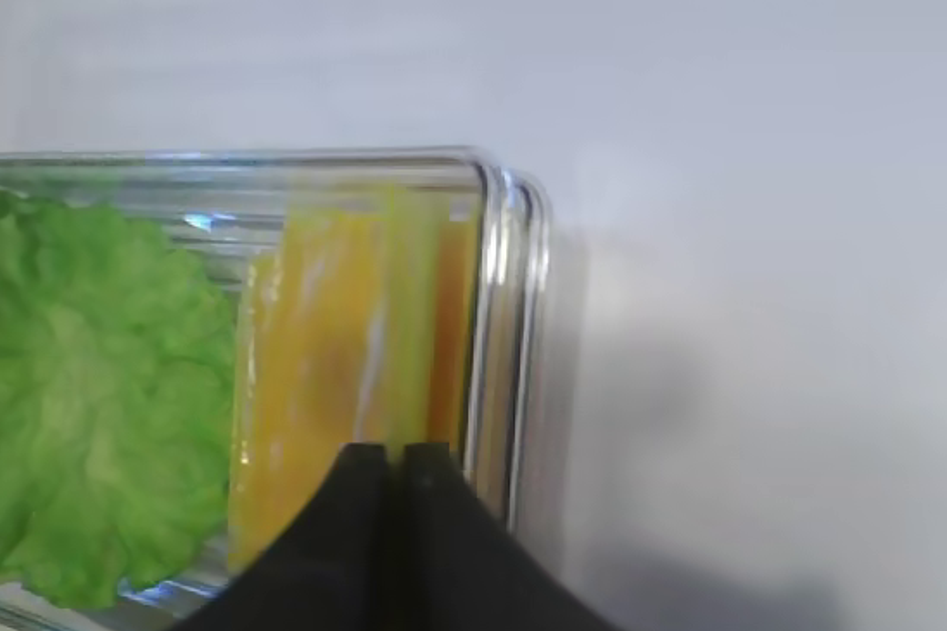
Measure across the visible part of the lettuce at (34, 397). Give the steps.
Real size ≈ 11.6 cm
Endpoints: (30, 587), (39, 198)
Apparent size = √((39 − 30)² + (587 − 198)²) = 389 px
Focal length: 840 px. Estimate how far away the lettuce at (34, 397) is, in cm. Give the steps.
Distance from the camera = focal length × real size / apparent size = 840 × 11.6 / 389 = 25.0 cm
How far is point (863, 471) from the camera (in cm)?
18.8
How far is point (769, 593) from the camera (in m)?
0.196
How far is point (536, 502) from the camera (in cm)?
22.2
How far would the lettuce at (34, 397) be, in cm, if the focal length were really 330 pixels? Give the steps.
Distance from the camera = focal length × real size / apparent size = 330 × 11.6 / 389 = 9.8 cm
